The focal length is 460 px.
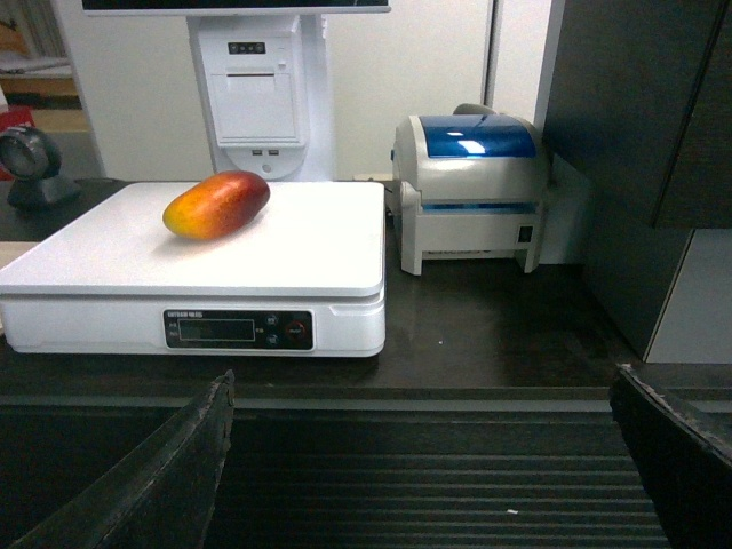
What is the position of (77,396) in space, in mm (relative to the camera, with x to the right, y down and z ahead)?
(-268, 101, 415)

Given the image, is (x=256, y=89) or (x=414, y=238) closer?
(x=414, y=238)

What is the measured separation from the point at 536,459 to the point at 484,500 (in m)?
0.075

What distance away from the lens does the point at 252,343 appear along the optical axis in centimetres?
40.3

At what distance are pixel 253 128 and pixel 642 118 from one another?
48.5 cm

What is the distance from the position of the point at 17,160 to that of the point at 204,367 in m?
0.627

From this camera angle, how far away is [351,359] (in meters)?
0.441

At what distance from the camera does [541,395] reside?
0.414 metres

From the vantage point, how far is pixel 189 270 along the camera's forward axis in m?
0.412

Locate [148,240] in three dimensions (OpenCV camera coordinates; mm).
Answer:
(-231, -46, 471)

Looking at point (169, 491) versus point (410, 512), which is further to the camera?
point (410, 512)

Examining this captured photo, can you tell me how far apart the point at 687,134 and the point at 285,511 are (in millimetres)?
488

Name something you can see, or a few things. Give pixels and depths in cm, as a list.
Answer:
- dark cabinet (642,159): 32.1 cm
- scale (229,257): 43.5 cm
- mango (216,206): 44.6 cm

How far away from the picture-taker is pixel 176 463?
75 mm

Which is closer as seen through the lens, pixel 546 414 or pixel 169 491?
pixel 169 491

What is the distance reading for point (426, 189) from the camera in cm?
52.6

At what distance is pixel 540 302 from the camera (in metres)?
0.537

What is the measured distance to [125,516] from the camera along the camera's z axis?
0.209 feet
